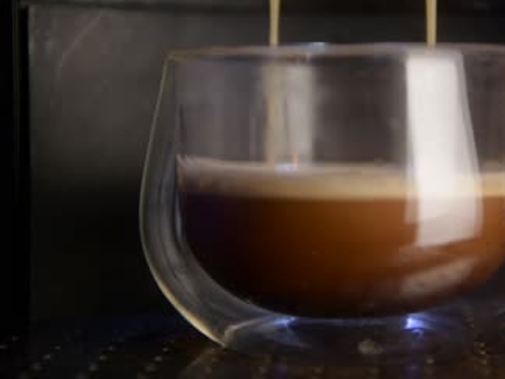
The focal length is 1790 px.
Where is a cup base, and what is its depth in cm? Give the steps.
Position in the image: (356, 339)
Opposite edges: (222, 342), (496, 329)
Span in pixels = √((496 - 222)² + (342 - 329)²) = 274 px
Physical span ≈ 5.4 cm
Distance = focal length · physical span / span in pixels = 1790 · 5.4 / 274 = 35.3 cm
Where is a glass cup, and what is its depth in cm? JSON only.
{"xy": [370, 194], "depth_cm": 33.1}
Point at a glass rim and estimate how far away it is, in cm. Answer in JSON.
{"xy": [351, 52], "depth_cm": 33.4}
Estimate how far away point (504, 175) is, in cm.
34.6
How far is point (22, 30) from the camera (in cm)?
38.7
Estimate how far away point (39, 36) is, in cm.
38.7
